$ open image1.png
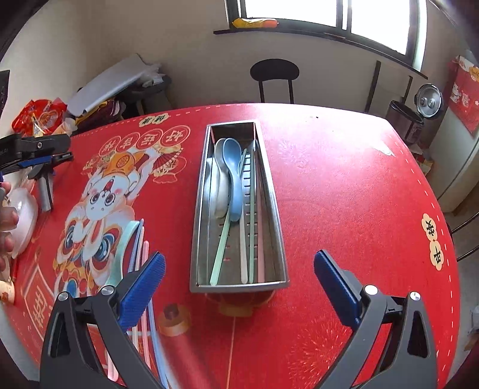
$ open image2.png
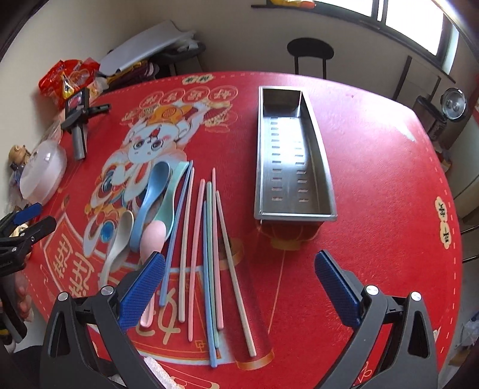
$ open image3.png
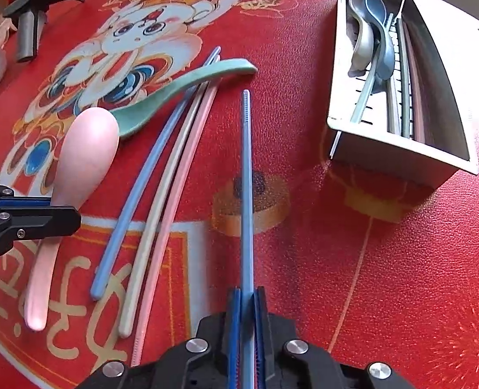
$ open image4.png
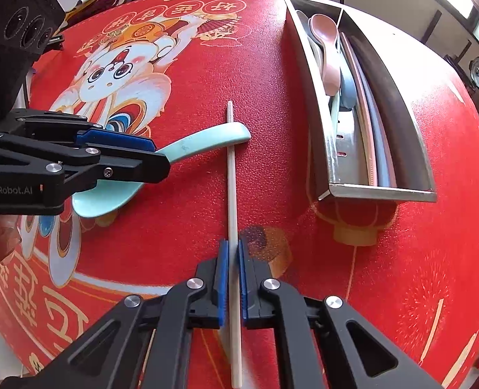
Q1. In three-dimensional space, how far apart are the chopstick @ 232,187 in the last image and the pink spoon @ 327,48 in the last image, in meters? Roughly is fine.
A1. approx 0.17 m

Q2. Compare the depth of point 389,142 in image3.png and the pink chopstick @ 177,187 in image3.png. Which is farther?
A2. The pink chopstick @ 177,187 in image3.png.

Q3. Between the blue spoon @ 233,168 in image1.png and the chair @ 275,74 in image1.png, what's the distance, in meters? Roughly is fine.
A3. Close to 0.74 m.

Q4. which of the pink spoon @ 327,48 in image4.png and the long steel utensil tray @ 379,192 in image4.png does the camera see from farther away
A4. It would be the pink spoon.

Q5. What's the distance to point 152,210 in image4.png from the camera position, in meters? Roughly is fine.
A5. Depth: 0.14 m.

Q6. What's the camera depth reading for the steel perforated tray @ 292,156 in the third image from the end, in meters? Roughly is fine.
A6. I'd estimate 0.29 m.

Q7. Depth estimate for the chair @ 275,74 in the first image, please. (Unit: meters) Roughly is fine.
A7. Close to 0.73 m.

